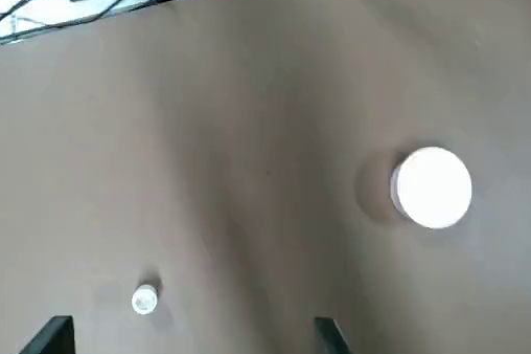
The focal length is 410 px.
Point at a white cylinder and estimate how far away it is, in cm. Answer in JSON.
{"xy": [432, 187], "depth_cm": 60.4}
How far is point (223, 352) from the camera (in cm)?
59.7
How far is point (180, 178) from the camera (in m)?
0.60
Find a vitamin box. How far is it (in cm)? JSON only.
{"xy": [143, 299], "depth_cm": 54.9}
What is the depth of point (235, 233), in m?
0.61
